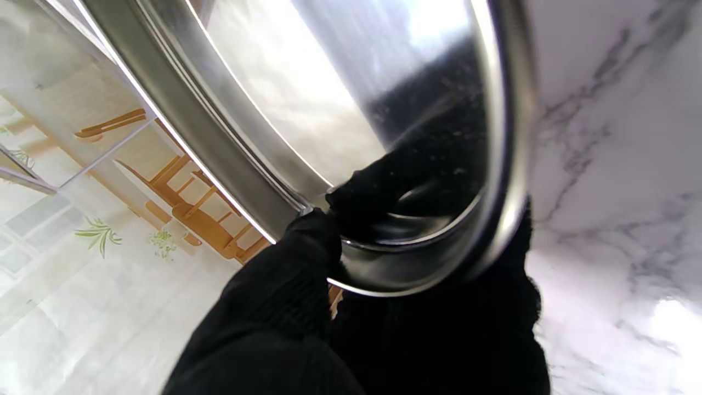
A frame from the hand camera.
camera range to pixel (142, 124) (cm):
70.1
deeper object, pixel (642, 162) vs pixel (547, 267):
pixel (547, 267)
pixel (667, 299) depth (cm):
11.4
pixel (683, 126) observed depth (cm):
7.2
